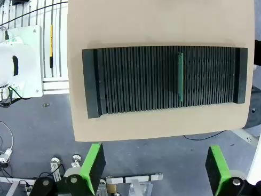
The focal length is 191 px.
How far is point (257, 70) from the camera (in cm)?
165.3
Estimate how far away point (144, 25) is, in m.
0.501
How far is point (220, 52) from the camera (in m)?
0.543
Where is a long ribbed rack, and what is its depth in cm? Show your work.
Pixel: (131, 80)
Endpoints: (164, 45), (168, 108)
Size in the image = sqrt((168 - 164)^2 + (108 - 45)^2) = 63 px
Actual size: about 17.9 cm
Depth = focal length * actual size / size in the image = 191 * 17.9 / 63 = 54.3 cm
